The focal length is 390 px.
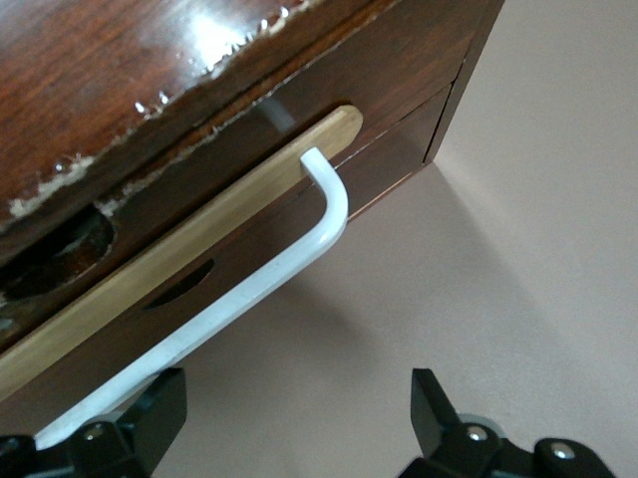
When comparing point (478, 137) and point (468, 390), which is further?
point (478, 137)

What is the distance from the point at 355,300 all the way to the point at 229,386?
0.360 feet

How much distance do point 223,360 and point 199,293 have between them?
0.294ft

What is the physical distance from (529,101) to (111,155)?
307mm

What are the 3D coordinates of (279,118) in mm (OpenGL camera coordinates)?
(-13, 37, -115)

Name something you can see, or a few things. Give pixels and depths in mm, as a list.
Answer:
- drawer [190,244]: 141 mm

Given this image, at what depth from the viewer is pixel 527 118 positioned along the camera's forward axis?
292mm

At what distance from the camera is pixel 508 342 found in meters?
0.264

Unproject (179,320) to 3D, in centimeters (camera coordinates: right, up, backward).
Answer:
(-8.4, -4.6, -22.9)

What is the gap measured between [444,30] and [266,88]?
76 millimetres

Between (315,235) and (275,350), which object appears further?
(275,350)

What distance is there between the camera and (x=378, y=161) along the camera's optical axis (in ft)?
0.705

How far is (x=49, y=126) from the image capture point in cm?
8.4

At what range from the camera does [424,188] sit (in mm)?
290

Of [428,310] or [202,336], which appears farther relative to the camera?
[428,310]

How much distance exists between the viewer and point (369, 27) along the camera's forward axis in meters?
0.105

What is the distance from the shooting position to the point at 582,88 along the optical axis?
292 millimetres

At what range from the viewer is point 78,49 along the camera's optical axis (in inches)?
3.44
